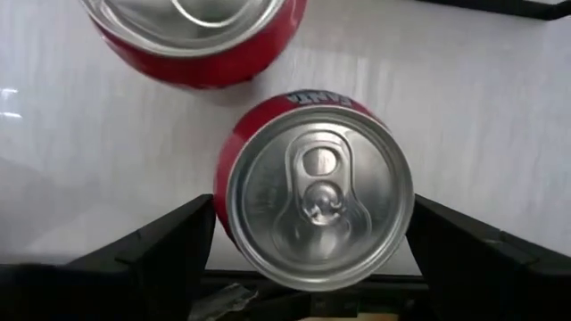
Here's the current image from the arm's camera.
Operator: What left-right shift would put the TCP in line with the red canned beverage at 201,44? In mm, please. Roughly is fine.
Robot: Left 31 millimetres
Operator: Please say distance from gripper finger tip until the can at 314,194. In mm, please. Roughly is fine.
Robot: 28 millimetres
